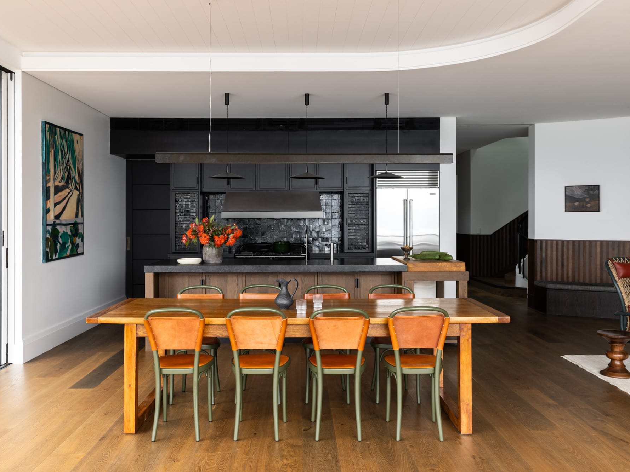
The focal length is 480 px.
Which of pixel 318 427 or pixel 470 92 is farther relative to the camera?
pixel 470 92

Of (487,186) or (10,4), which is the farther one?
(487,186)

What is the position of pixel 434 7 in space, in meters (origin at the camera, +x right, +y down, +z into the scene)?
(0.90, -1.73, 3.63)

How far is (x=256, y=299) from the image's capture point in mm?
3854

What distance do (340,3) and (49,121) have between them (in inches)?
134

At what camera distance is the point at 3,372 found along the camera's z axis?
4.25 meters

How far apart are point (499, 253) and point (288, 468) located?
29.1ft

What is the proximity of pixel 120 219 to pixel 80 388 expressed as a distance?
3.84 meters

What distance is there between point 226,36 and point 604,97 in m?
4.43

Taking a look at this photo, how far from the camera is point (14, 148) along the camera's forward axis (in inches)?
178

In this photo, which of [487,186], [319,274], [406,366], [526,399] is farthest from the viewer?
[487,186]

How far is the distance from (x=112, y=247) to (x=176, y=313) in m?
4.11

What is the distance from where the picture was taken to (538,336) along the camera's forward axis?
18.8 feet

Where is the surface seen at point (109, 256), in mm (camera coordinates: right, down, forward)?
(-2919, 290, 6813)

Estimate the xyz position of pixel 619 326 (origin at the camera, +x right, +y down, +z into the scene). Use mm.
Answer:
(3910, 1168, 6202)

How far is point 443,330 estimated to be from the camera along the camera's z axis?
302 cm

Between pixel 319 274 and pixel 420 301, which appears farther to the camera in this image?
pixel 319 274

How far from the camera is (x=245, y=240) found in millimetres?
7480

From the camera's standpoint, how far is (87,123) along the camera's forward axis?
6017mm

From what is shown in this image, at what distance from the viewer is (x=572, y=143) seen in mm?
7167

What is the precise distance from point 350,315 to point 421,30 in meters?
2.51

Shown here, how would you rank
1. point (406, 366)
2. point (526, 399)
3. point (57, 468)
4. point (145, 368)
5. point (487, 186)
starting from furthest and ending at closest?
point (487, 186) → point (145, 368) → point (526, 399) → point (406, 366) → point (57, 468)

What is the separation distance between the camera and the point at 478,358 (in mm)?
4806
